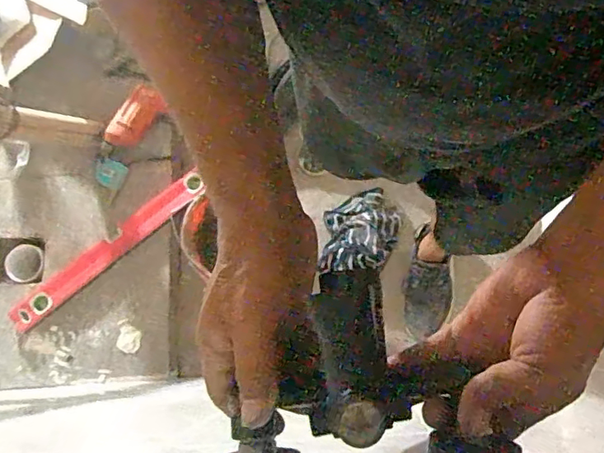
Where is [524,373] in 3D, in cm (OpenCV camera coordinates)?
(13.8, 9.1, 31.4)

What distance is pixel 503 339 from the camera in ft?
1.058

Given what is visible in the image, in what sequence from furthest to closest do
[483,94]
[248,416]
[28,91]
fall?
[28,91]
[483,94]
[248,416]

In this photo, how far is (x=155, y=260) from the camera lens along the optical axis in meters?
1.309

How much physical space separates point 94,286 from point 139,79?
1.703 feet

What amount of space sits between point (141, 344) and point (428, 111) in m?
1.053

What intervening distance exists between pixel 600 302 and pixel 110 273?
1.198 metres

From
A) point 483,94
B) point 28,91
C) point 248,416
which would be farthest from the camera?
point 28,91

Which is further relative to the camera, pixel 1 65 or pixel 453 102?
pixel 1 65

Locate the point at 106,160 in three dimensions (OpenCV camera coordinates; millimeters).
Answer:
(-460, -158, 1329)

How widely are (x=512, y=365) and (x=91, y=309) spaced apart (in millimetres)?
1166

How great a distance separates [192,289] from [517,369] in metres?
1.098

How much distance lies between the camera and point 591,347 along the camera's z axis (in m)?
0.303

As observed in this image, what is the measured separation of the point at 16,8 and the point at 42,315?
0.749 m

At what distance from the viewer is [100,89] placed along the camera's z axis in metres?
1.333

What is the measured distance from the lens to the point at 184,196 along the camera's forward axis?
130.9cm

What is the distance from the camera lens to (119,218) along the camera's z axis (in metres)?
1.334

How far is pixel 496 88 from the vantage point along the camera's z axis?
36.3cm

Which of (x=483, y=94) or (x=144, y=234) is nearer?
(x=483, y=94)

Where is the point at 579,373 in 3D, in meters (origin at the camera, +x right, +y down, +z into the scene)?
(0.170, 0.090, 0.306)

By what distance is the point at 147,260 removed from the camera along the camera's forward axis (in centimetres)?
131.2

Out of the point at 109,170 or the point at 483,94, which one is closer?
the point at 483,94

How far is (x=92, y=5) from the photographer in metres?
1.276
